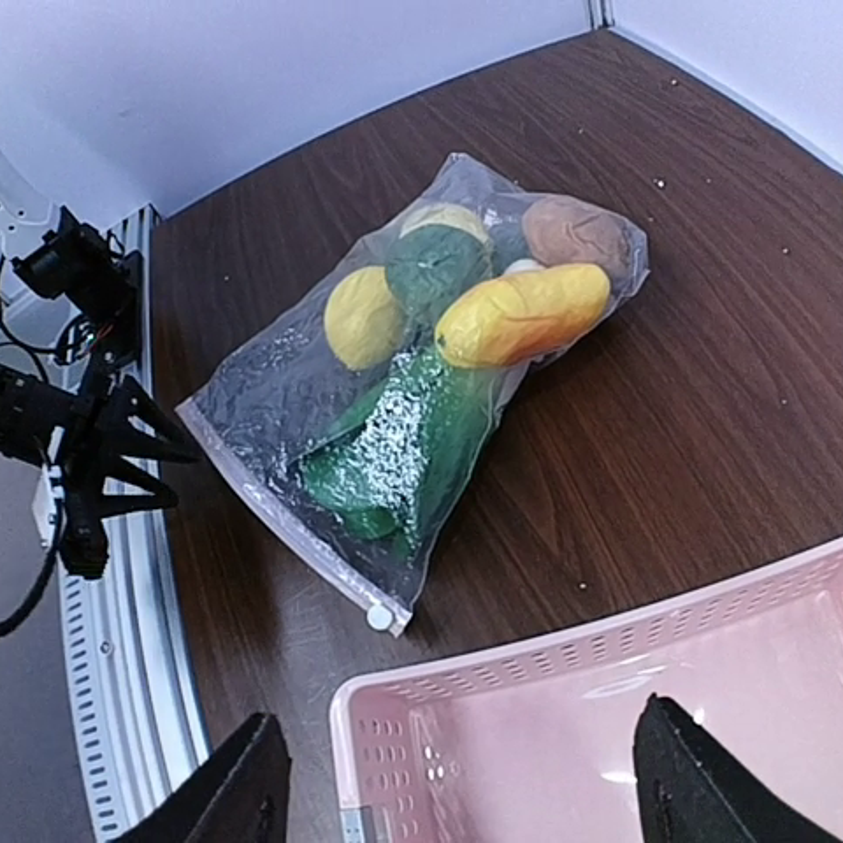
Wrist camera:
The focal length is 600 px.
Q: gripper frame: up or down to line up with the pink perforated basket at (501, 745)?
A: down
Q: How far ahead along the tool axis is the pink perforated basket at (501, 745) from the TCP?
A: 143 millimeters
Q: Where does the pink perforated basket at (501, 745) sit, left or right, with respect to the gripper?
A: right
